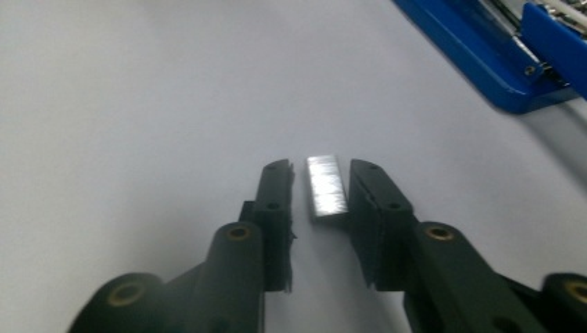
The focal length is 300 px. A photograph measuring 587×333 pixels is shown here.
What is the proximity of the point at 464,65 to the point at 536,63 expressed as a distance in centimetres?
2.8

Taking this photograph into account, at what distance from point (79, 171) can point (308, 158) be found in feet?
0.317

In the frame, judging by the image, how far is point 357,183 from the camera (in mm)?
83

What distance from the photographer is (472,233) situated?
10.6 cm

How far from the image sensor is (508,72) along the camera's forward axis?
12.9 centimetres

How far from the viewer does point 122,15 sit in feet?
0.595

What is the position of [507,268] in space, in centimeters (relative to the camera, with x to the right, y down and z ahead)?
(7.2, 3.4, 10.0)

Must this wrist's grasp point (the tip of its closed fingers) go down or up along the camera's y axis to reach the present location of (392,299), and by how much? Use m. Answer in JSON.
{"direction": "down", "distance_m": 0.036}

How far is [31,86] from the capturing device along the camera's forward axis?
0.154 meters

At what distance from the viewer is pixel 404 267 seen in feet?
0.217

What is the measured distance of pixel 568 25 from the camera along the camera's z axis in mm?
113

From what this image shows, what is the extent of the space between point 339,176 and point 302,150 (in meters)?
0.030

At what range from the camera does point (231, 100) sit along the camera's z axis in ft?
0.468

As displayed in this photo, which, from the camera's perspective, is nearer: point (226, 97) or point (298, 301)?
point (298, 301)

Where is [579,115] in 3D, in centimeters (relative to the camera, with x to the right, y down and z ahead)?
(12.5, -2.2, 13.0)

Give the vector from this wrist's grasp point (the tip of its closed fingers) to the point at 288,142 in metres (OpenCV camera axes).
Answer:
(-0.011, -0.017, 0.017)

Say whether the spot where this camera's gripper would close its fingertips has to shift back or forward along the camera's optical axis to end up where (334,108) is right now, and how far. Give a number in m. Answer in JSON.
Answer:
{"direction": "forward", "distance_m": 0.025}

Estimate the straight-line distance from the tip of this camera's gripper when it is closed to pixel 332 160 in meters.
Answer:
0.011

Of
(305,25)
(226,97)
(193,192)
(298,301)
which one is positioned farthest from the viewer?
(305,25)

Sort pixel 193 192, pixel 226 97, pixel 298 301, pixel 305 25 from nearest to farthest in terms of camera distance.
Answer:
pixel 298 301, pixel 193 192, pixel 226 97, pixel 305 25

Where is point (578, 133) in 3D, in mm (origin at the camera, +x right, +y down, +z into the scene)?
(120, -13, 126)

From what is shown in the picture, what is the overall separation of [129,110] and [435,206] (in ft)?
0.462

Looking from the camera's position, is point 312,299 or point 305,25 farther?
point 305,25

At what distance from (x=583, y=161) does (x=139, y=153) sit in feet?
0.599

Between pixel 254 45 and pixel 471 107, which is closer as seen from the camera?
pixel 471 107

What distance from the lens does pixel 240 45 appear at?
162 mm

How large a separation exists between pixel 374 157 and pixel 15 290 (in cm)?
13.9
